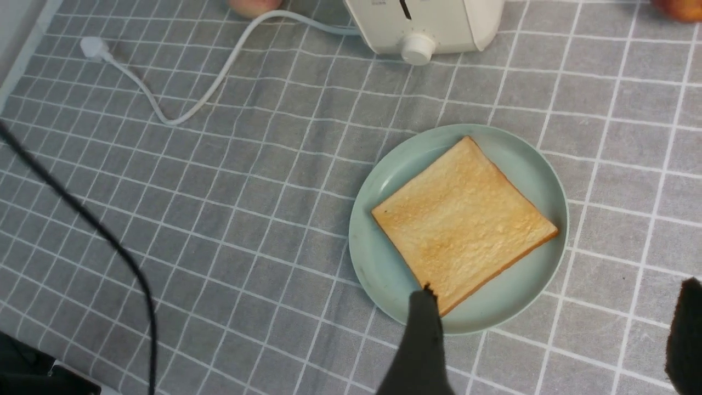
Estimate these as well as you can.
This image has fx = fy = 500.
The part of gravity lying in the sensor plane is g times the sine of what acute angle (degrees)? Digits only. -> 33
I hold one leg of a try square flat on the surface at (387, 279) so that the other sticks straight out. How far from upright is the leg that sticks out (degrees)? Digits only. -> 12
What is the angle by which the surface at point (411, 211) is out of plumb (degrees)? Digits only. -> 84
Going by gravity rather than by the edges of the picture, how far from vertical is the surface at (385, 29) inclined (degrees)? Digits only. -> 2
